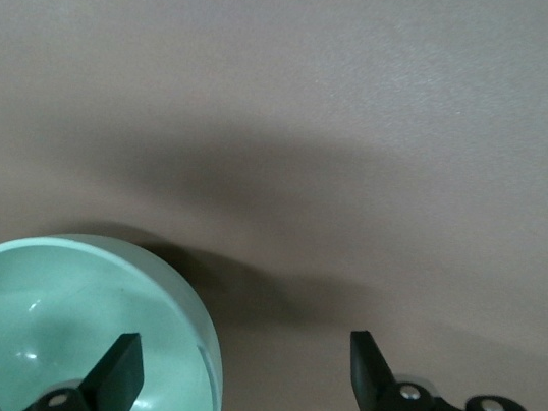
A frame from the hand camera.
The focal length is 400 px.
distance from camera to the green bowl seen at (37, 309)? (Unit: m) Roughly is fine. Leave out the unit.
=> 0.21
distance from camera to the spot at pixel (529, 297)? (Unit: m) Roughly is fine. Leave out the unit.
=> 0.19
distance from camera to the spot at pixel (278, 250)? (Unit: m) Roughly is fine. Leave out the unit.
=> 0.20
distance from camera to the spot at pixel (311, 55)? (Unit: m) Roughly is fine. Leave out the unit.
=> 0.18
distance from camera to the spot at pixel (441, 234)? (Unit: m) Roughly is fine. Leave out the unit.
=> 0.19
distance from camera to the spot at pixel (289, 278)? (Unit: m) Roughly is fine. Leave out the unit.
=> 0.20
